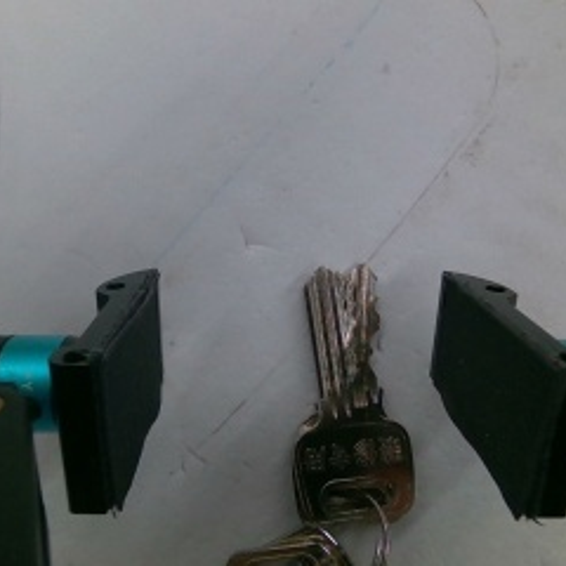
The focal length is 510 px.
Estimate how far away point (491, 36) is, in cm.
12.2
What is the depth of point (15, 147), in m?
0.12
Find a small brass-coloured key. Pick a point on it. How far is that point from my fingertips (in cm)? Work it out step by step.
Where the fingertips would meet: pixel (293, 317), depth ~ 11.4 cm
Small brass-coloured key: pixel (352, 446), depth ~ 10.4 cm
Ahead = object depth - fingertip depth = 10.4 - 11.4 = -1.0 cm
Right of the fingertips ~ 1.1 cm
Down from the fingertips ~ 2.6 cm
Distance = sqrt(ahead**2 + right**2 + down**2) = sqrt((-1.0)**2 + 1.1**2 + 2.6**2) = 3.0 cm
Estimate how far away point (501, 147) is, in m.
0.12
